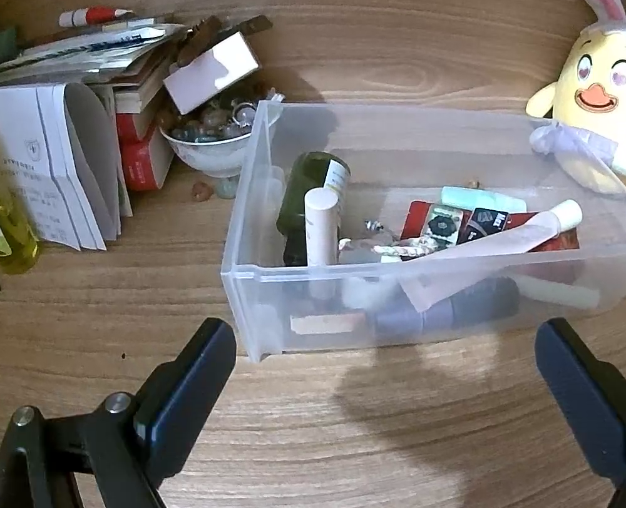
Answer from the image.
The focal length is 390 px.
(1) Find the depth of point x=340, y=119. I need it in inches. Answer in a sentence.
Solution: Point x=340, y=119 appears at a camera distance of 10.7 inches.
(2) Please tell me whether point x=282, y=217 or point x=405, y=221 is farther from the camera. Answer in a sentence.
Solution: Measured from the camera, the farther of point x=282, y=217 and point x=405, y=221 is point x=405, y=221.
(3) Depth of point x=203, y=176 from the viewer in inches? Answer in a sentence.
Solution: The z-distance from the camera to point x=203, y=176 is 13.0 inches.
